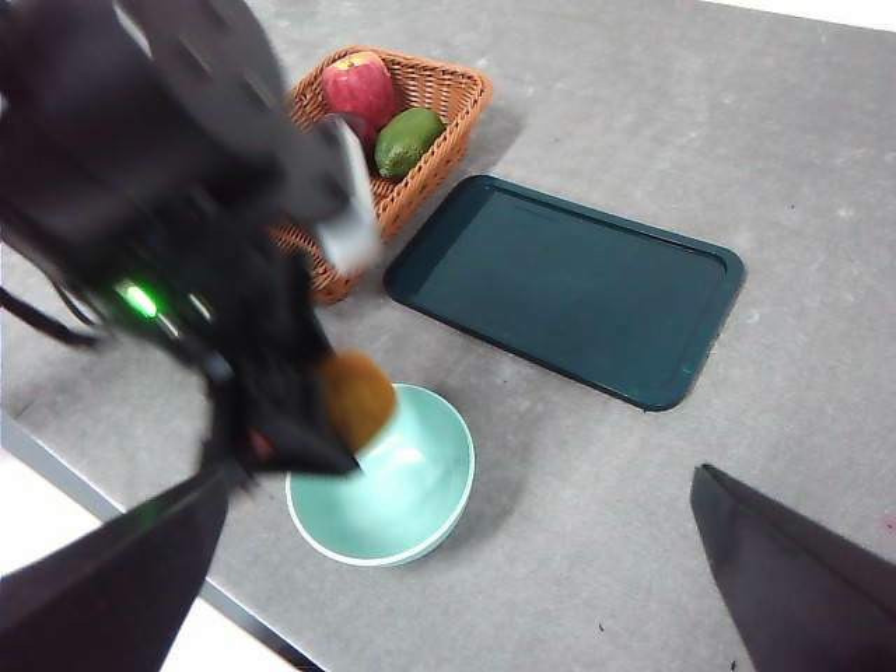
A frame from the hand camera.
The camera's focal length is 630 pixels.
> Starting from the centre of the picture, which direction leads toward the dark teal plate at (613,301), right or left?
Right.
> If I poke the dark teal plate at (613,301) on its right side, will it slide toward the centre of the photo?
Yes.
